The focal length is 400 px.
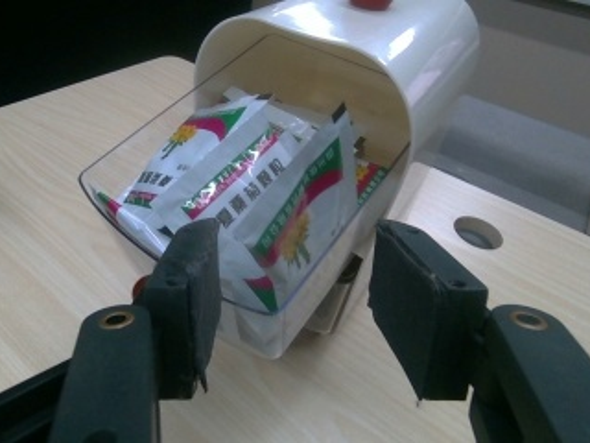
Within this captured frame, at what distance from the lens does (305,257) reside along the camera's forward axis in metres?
0.156

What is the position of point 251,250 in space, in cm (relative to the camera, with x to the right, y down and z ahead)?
(-1.5, 0.9, 13.2)

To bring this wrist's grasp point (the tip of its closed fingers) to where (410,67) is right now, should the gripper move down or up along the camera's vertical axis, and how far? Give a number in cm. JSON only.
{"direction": "up", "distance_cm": 7.6}

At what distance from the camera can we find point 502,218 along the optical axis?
45.7cm

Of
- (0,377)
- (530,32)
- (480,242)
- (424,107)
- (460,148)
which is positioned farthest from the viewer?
(460,148)

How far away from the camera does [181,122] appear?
221 mm

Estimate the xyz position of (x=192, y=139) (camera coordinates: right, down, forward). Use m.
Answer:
(-0.052, -0.042, 0.199)

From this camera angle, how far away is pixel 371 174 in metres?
0.253

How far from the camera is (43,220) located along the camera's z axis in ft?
1.144

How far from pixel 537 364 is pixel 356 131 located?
207 millimetres

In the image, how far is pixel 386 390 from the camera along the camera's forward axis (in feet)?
0.939

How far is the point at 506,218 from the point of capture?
45.8cm

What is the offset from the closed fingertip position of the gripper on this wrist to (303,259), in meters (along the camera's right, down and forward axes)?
(0.004, 0.008, 0.043)

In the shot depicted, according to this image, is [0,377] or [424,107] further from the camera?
[0,377]

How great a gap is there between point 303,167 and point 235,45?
11.9 centimetres

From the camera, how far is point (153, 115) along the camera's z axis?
0.506 meters

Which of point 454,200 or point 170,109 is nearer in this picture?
point 170,109

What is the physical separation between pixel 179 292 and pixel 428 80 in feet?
0.568

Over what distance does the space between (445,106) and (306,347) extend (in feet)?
0.617

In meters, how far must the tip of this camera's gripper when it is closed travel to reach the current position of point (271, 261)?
0.030

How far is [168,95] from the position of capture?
21.56 inches

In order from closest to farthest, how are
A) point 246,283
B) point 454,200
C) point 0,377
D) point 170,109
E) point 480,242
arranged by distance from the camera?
point 246,283 → point 170,109 → point 0,377 → point 480,242 → point 454,200

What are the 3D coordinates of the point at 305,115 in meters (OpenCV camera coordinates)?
(0.006, -0.067, 0.256)

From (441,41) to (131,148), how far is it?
0.173 metres

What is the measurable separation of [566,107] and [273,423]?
4.938ft

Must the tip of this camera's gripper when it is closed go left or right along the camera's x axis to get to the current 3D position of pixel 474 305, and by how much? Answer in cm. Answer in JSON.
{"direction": "right", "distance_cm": 3.3}

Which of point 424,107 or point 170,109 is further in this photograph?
point 170,109
